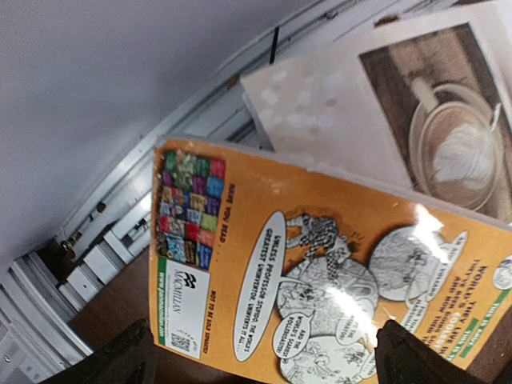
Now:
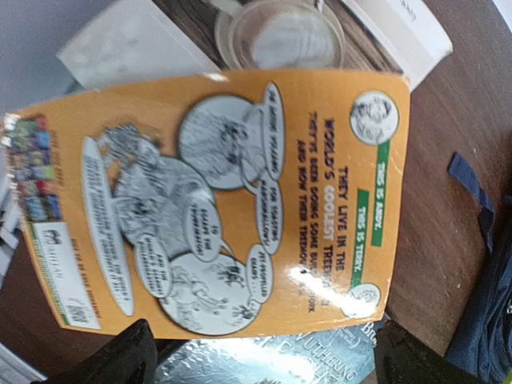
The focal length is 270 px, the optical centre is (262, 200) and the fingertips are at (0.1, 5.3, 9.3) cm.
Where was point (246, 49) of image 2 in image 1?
[430, 153]
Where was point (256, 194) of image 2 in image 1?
[409, 308]
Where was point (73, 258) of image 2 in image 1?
[203, 305]
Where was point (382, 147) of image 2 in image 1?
[504, 292]
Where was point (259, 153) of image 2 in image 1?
[427, 279]
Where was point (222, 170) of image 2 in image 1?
[395, 285]
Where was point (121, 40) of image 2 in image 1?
[319, 95]
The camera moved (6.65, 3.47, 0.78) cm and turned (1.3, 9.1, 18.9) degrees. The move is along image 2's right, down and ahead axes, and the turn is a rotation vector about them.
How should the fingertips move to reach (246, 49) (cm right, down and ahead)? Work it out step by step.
Same point in image 1: (430, 153)
Lens distortion: too large to triangulate
Depth ≈ 13.0 cm
Right of the camera ≈ -0.9 cm
Down from the camera ≈ -8.1 cm
Offset = (right, down, depth) − fingertips = (-0.9, -8.1, 13.0) − (0.1, 5.3, 9.3) = (-1.0, -13.4, 3.7) cm
Is that point where the fingertips would close? no
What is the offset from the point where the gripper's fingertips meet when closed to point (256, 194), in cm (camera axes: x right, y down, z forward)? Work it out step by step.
Same point in image 1: (409, 308)
Lens distortion: too large to triangulate
Depth ≈ 11.2 cm
Right of the camera = (x − centre x) × depth / focal length = (256 − 262) × 11.2 / 270 = -0.2 cm
Down from the camera = (y − centre y) × depth / focal length = (194 − 200) × 11.2 / 270 = -0.2 cm
Offset = (right, down, depth) − fingertips = (-0.2, -0.2, 11.2) − (0.1, 5.3, 9.3) = (-0.3, -5.5, 1.9) cm
Is that point where the fingertips would close? no
